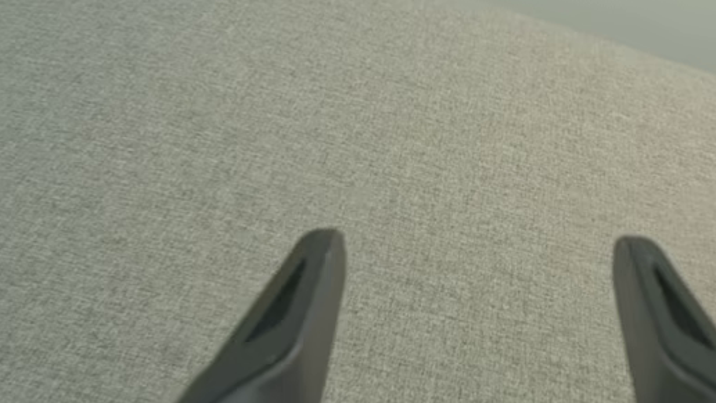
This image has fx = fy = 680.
* **the surface at 218,22 / the surface at 502,39 distance:** 6.1 inches
* **the surface at 615,175 / the surface at 254,64 distance:** 6.8 inches
* **the surface at 135,45 / the surface at 686,92 distance:** 11.7 inches
* **the surface at 686,92 camera range:** 14.7 inches
* **farther one between the surface at 502,39 and the surface at 459,366:** The surface at 502,39
* **camera-to-surface at 218,22 distance:** 13.3 inches
* **the surface at 615,175 camera depth:** 11.7 inches
* **measured depth of the surface at 135,45:** 12.4 inches
